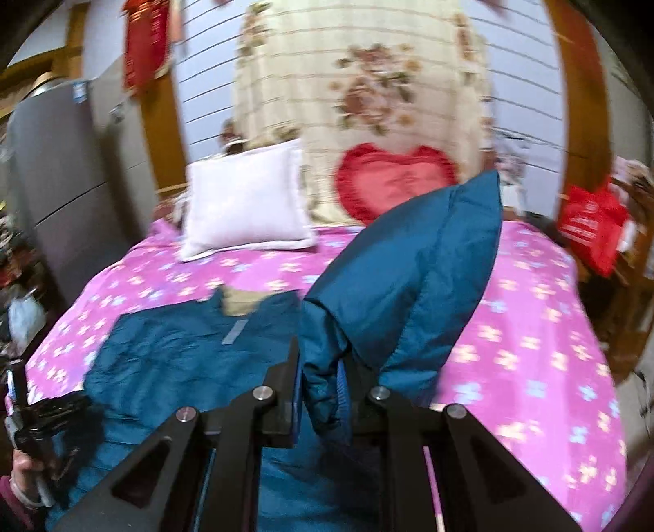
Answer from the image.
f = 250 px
<question>At what distance from the camera does the jacket located at 184,355 appear? Reply in plain English.</question>
<answer>33.1 centimeters or so.</answer>
<question>Any idea how far the spot at pixel 284,107 is from the spot at pixel 507,357? Reply in plain English.</question>
<answer>roughly 93.5 centimeters</answer>
<question>How far would I have to move to get from the jacket located at 184,355 to the spot at pixel 138,329 in a straight line? Reply in plain English.</question>
<answer>Estimated: 15.3 centimeters.</answer>
<question>Quick check: how far is the spot at pixel 352,152 from the spot at pixel 281,97? Reply in plain English.</question>
<answer>Straight line: 32.3 centimeters.</answer>
<question>how far behind the spot at pixel 169,318, depth-wise, is the spot at pixel 284,107? Reply in plain English.</question>
<answer>About 28.8 centimeters further away.</answer>
